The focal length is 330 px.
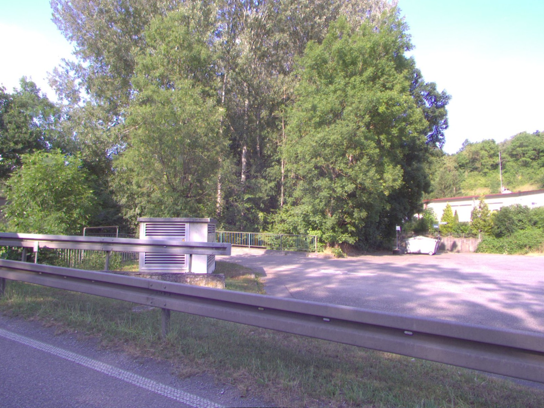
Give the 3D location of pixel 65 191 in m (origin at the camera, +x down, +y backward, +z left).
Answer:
(-0.57, -15.35, 9.78)

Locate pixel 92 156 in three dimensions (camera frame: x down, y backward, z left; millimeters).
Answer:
(-4604, -32578, 17936)

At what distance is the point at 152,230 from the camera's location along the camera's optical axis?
9758mm

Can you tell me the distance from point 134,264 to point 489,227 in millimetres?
42710

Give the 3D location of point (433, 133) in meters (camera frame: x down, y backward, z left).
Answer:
(-5.69, -29.01, -13.58)

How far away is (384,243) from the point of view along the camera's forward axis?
30837 millimetres

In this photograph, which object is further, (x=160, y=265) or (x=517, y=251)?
(x=517, y=251)

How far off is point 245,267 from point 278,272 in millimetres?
1370

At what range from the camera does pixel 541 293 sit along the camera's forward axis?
10.5 meters

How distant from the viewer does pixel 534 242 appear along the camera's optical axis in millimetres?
35893

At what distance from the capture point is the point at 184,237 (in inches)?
386

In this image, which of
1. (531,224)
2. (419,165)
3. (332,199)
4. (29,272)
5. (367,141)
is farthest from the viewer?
(531,224)

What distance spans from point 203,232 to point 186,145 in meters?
4.10

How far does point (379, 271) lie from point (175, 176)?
968 cm

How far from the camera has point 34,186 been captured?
13995 mm

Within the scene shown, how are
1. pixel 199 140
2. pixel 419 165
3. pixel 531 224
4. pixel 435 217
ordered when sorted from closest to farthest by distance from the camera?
pixel 199 140, pixel 419 165, pixel 531 224, pixel 435 217

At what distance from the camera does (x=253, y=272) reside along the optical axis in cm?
1258

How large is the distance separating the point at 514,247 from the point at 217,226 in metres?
36.9

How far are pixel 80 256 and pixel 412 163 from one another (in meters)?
23.9

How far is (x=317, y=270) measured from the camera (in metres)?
14.6

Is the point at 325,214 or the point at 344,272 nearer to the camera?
the point at 344,272

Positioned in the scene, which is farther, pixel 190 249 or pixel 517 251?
pixel 517 251

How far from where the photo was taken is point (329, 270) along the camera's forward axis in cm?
1490
